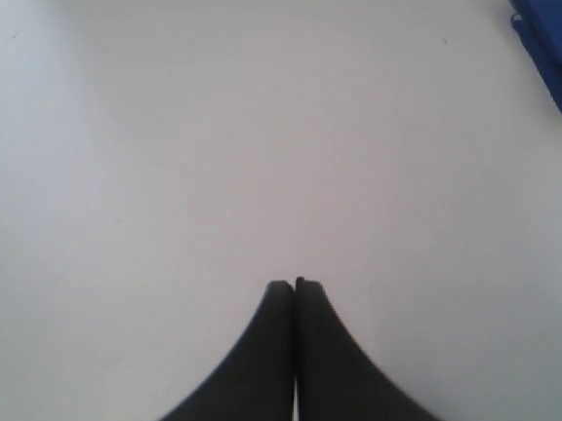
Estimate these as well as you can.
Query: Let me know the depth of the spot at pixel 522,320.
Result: 0.223 m
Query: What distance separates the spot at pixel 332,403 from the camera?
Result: 0.069 m
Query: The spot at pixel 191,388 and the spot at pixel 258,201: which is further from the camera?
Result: The spot at pixel 258,201
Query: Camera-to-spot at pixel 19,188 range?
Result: 0.297 m
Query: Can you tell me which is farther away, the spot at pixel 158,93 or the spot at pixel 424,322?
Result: The spot at pixel 158,93
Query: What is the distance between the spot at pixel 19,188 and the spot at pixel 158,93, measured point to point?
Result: 0.117 m
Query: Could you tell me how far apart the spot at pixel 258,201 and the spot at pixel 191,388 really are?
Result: 0.109 m
